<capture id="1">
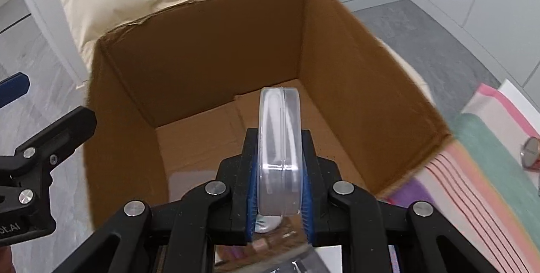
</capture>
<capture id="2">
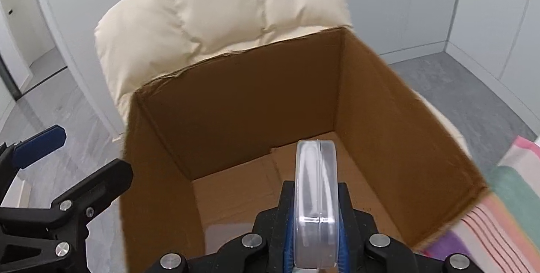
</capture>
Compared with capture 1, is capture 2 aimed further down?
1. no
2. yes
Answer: 1
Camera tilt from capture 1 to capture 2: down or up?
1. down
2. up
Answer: 2
